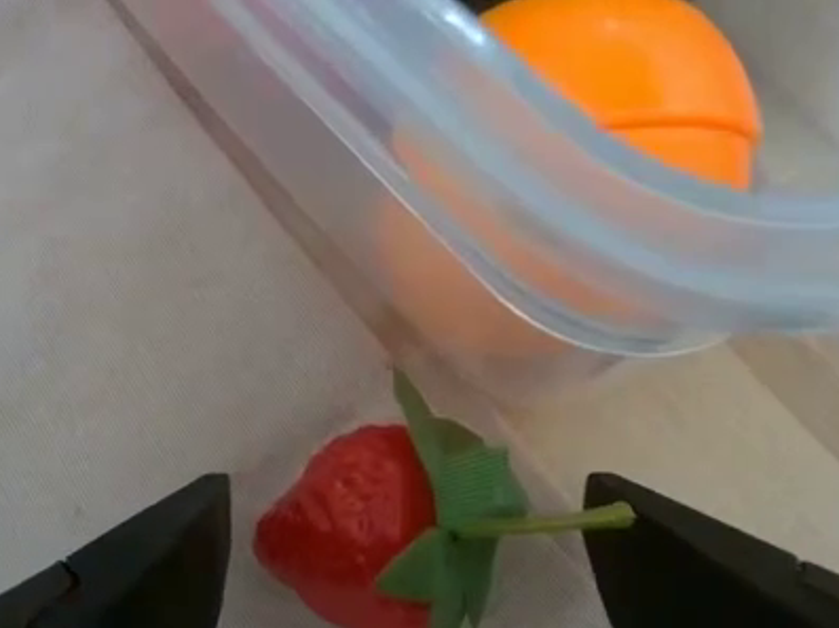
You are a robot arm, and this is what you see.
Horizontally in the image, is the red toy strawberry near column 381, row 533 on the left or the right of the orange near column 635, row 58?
left
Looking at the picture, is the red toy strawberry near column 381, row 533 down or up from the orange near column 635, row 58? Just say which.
down
